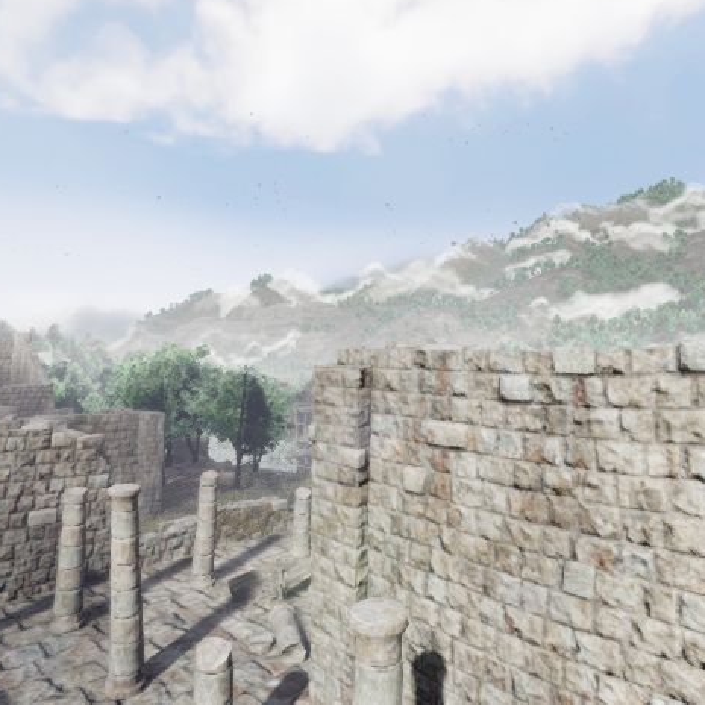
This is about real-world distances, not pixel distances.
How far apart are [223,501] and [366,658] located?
1088 inches

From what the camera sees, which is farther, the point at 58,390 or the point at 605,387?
the point at 58,390

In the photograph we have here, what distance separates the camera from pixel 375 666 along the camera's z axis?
4.89 meters

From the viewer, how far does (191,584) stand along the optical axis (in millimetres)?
14776

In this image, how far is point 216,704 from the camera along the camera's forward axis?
7.31 m

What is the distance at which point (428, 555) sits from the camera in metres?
8.04

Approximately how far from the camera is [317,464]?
9.58 meters

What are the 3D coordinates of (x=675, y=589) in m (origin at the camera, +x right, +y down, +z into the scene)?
(3.79, 2.78, 5.58)

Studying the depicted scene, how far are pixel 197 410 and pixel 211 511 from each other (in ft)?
67.8

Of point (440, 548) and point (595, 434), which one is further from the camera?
point (440, 548)

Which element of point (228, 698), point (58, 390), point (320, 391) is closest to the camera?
point (228, 698)

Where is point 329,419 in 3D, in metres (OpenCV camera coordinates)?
(-0.41, 1.30, 9.32)

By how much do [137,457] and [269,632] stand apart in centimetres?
1875

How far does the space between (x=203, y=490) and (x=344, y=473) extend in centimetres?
756

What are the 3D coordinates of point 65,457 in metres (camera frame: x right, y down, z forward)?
(-8.37, 3.11, 14.67)

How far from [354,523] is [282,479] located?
96.6ft

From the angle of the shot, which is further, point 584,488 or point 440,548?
point 440,548

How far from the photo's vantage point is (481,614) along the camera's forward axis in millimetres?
7325

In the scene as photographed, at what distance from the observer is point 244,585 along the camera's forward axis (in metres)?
14.3

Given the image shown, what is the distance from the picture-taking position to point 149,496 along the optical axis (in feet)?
92.1

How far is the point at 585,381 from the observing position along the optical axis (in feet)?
21.1

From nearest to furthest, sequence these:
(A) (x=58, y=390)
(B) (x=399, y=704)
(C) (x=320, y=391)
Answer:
1. (B) (x=399, y=704)
2. (C) (x=320, y=391)
3. (A) (x=58, y=390)

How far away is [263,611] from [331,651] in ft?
15.5
